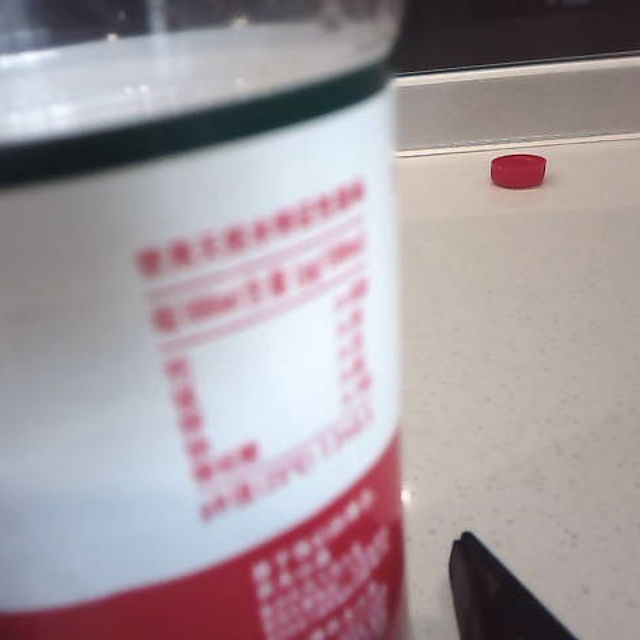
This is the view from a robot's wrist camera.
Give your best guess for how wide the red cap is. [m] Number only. 0.034
